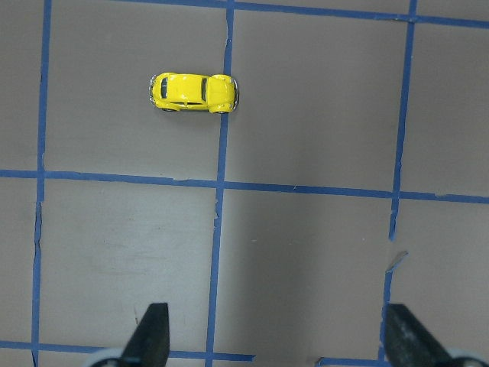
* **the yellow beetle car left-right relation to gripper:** left
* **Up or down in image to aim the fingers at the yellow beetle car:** up
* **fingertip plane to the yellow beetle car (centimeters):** 29.7
